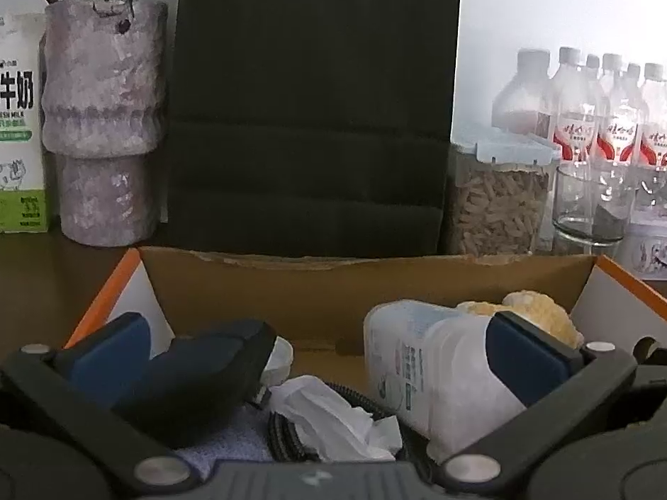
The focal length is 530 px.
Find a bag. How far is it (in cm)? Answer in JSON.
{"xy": [317, 79], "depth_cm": 45.9}
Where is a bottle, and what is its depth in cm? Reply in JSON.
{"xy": [415, 385], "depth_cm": 24.3}
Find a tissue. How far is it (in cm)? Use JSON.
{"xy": [329, 414], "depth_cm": 20.8}
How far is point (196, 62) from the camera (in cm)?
45.8
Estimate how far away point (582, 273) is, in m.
0.35
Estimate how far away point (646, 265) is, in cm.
47.5
